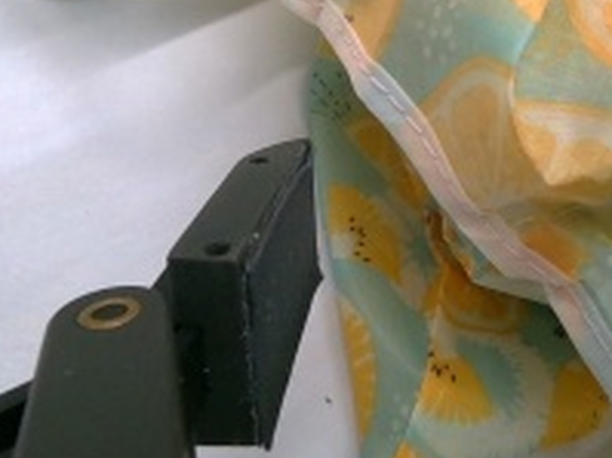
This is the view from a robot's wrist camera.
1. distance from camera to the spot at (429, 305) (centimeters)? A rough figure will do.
16 cm
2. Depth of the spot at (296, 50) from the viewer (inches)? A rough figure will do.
8 in
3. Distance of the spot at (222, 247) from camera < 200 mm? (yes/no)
Yes
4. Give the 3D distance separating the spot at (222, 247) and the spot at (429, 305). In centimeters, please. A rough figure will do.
10 cm
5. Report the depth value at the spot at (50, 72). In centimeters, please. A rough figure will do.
18 cm
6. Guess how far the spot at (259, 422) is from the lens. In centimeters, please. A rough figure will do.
8 cm
